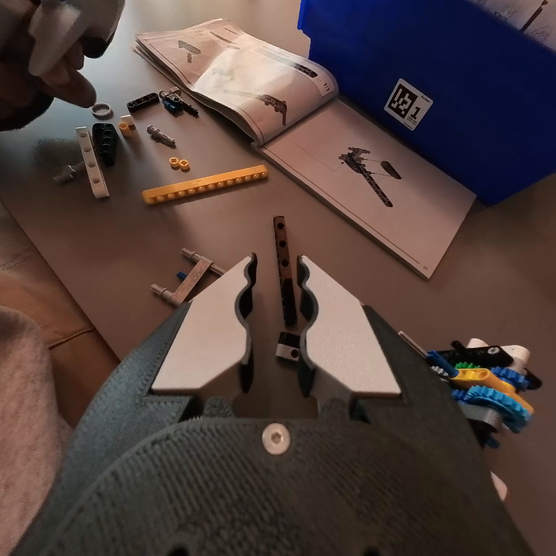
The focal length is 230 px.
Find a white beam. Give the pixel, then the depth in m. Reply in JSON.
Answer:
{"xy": [91, 162], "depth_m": 0.177}

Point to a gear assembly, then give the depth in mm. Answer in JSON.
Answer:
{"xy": [487, 388], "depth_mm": 114}

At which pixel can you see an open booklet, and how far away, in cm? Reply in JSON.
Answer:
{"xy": [270, 99], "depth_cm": 21.7}

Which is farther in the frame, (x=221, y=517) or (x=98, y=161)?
(x=98, y=161)

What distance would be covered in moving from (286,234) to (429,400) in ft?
0.487

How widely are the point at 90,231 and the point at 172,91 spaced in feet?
0.516

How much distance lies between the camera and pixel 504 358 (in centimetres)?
11.8

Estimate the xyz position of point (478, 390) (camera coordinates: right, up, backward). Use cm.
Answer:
(9.7, -5.4, -11.3)

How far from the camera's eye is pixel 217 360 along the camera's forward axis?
0.233 feet

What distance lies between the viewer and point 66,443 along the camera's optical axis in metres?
0.106

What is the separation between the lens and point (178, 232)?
176mm

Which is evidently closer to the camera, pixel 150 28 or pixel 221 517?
pixel 221 517

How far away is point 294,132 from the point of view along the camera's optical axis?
23.1 cm

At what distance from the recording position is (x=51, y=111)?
0.199 metres

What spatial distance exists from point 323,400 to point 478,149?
26.8cm

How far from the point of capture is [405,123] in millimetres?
243

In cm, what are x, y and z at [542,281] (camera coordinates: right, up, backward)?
(24.1, -0.3, -21.2)

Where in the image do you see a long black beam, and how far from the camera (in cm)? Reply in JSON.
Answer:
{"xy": [284, 270], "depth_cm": 17.0}

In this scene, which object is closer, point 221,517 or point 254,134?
point 221,517

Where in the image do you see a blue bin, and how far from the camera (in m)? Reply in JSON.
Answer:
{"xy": [436, 75], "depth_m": 0.201}

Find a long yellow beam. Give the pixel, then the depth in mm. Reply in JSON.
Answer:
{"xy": [204, 185], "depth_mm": 187}

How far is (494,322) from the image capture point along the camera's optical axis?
0.188m

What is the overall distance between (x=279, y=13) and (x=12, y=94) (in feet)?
1.126
